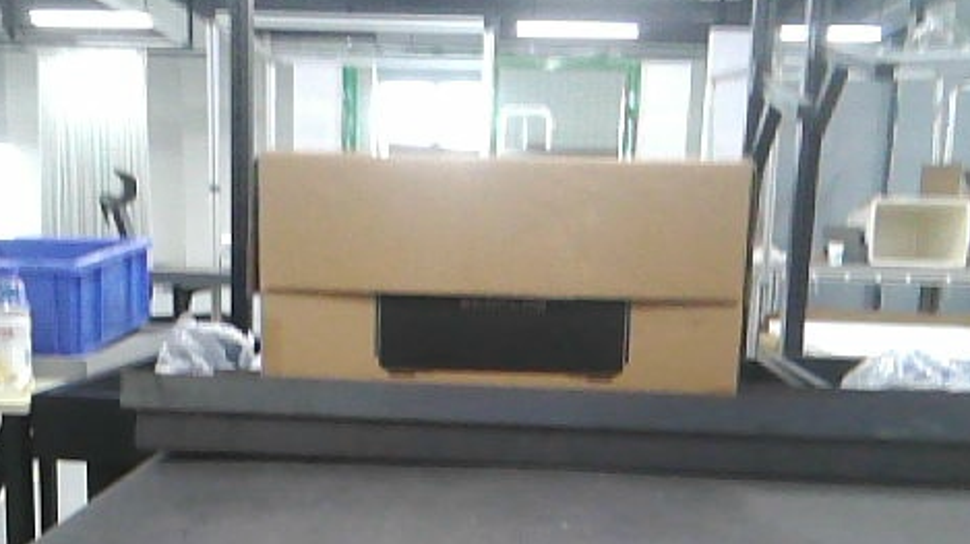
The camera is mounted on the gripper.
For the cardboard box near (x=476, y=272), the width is 0.2 m.
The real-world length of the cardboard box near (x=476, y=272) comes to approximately 0.5 m.
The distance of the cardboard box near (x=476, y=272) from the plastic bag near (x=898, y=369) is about 1.0 m.
